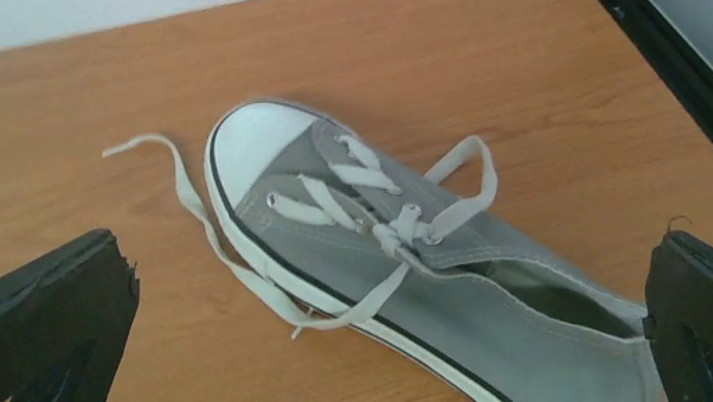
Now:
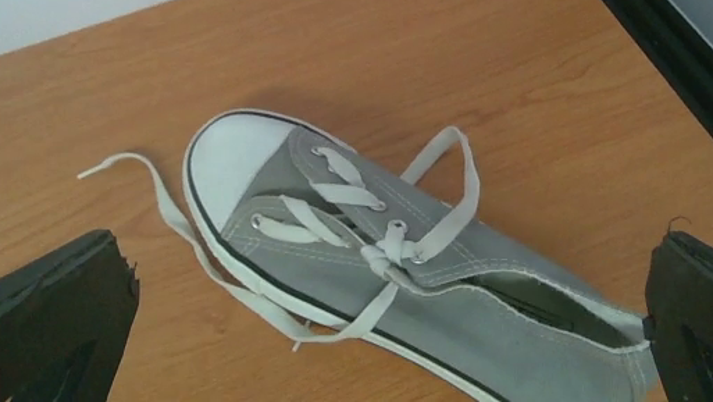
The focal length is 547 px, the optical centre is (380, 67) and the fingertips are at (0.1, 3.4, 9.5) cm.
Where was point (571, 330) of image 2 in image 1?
[581, 324]
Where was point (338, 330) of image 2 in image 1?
[339, 316]
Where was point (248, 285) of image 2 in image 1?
[254, 267]
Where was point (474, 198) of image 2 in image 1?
[490, 193]
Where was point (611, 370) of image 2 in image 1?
[622, 365]
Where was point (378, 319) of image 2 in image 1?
[382, 304]
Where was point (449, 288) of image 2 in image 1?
[458, 274]
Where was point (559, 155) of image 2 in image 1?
[579, 175]
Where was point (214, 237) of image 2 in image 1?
[228, 214]
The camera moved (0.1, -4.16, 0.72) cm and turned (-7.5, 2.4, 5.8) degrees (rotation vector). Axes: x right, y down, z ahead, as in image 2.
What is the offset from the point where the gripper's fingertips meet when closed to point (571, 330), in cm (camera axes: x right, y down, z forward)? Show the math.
Match in image 1: (581, 324)
Lens distortion: small
Without the rotation = (581, 324) rotated by (7.5, -2.4, -5.8) degrees = (566, 220)
Disparity in y = 220 - 330 = -110 px
Pixels from centre = 220 - 67 = 153 px
Depth = (focal length · move down - pixels from centre · move ahead) / disparity = (547 · (-4.16) - 153 · 0.72) / (-110) = (-2275.52 - 110.16) / (-110) = -2385.68 / (-110) = 21.7 cm
Right of the camera ≈ 7.7 cm
Down from the camera ≈ 10.6 cm
Offset = (right, down, depth) - fingertips = (7.7, 10.6, 21.7) - (0.1, 3.4, 9.5) = (7.6, 7.2, 12.2) cm
Is that point where the fingertips would close? no
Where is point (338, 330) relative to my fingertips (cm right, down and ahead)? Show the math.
Match in image 1: (339, 316)
Lens distortion: small
Without the rotation = (339, 316) rotated by (7.5, -2.4, -5.8) degrees = (339, 238)
Disparity in y = 238 - 330 = -92 px
Pixels from centre = 238 - 67 = 171 px
Depth = (focal length · move down - pixels from centre · move ahead) / disparity = (547 · (-4.16) - 171 · 0.72) / (-92) = (-2275.52 - 123.12) / (-92) = -2398.64 / (-92) = 26.1 cm
Right of the camera ≈ -2.0 cm
Down from the camera ≈ 12.7 cm
Offset = (right, down, depth) - fingertips = (-2.0, 12.7, 26.1) - (0.1, 3.4, 9.5) = (-2.1, 9.3, 16.6) cm
Is that point where the fingertips would close? no
